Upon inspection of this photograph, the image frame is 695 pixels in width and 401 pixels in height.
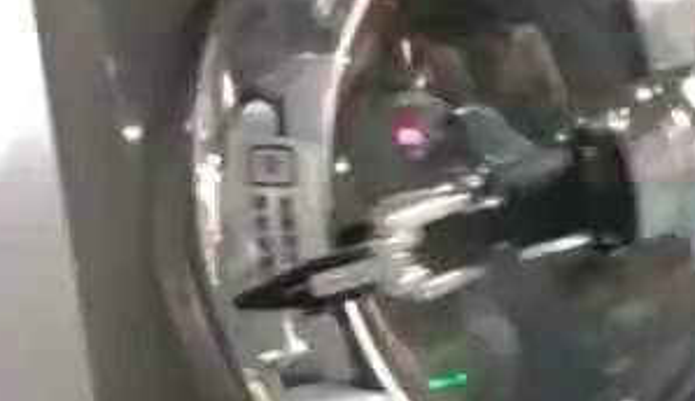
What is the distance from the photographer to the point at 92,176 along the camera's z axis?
1.834ft

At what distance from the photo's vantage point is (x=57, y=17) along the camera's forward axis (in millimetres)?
571

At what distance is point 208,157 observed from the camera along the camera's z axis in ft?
1.639

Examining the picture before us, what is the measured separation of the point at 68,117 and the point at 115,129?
0.038 metres

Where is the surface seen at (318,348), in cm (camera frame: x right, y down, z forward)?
(-1.7, 9.3, 49.0)

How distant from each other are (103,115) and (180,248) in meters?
0.103

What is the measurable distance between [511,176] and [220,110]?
197mm

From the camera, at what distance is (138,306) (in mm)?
548

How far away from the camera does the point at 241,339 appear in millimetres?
495

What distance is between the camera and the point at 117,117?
551 mm

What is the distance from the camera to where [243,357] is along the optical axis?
0.497m

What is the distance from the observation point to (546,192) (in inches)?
15.23

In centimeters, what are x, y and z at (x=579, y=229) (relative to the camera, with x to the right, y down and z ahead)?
(12.0, 1.4, 38.5)

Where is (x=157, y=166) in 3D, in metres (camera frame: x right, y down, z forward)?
(-0.122, -0.021, 0.549)

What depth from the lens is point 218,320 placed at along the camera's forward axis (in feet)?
1.647

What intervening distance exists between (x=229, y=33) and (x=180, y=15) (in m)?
0.059
